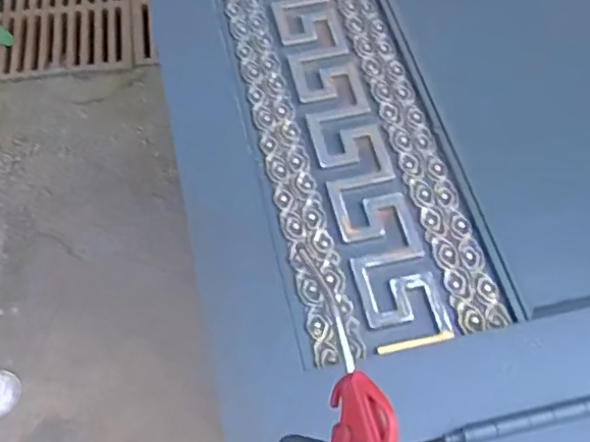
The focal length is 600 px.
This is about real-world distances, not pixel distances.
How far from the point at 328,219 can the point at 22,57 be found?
1.628 meters

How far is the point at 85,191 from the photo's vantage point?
1.759 m

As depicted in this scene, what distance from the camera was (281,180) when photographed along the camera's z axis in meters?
0.822

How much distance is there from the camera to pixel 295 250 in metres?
0.777

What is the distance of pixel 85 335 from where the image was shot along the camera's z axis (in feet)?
5.012

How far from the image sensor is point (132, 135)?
1858 millimetres

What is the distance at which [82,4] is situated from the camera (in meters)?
2.105

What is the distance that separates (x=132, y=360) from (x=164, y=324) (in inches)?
4.60

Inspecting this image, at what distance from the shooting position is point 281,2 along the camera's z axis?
99.2cm

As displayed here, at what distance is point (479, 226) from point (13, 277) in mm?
1319

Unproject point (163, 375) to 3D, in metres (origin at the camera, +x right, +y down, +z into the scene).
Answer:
(-0.326, 0.383, 1.481)

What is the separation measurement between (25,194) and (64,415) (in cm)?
67.5

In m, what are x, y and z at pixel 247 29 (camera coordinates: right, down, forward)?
(-0.076, -0.306, 0.958)

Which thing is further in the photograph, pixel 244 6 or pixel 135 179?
pixel 135 179

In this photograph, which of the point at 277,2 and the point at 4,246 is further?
the point at 4,246

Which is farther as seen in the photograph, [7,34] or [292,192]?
[7,34]

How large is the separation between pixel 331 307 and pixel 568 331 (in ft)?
0.907

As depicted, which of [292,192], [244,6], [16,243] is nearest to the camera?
[292,192]

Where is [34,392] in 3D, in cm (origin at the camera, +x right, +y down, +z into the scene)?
(-65.0, 42.8, 147.3)

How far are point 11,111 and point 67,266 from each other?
2.138ft

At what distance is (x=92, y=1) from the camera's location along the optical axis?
2.122 meters

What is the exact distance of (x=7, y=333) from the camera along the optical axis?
1.541 metres

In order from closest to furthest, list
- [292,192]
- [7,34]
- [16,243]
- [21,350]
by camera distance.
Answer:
[292,192], [21,350], [16,243], [7,34]
